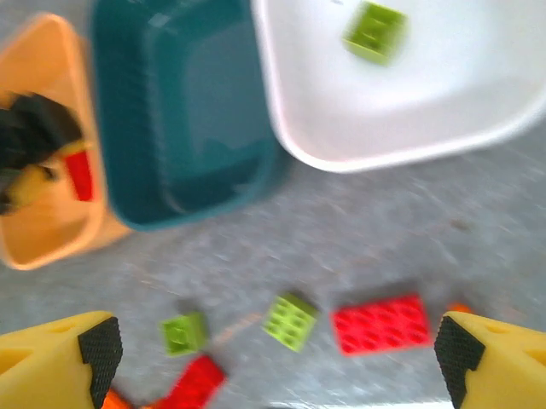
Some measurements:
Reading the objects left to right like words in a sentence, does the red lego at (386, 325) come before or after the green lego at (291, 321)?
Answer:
after
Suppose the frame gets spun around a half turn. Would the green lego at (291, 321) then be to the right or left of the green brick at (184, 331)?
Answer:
left
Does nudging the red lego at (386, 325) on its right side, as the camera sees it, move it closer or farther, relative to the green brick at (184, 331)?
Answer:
closer
